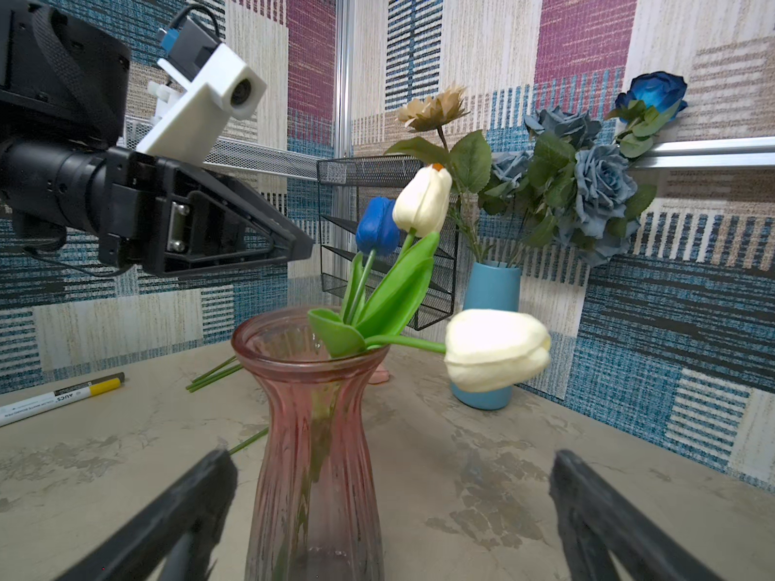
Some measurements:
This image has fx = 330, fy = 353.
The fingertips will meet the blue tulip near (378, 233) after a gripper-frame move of one centimetre left, one centimetre up and eighteen centimetres forward.
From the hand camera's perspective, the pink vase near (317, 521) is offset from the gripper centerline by twelve centimetres down.
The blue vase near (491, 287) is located forty-three centimetres from the end effector's fingertips.
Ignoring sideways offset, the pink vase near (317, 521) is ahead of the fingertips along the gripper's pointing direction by six centimetres.
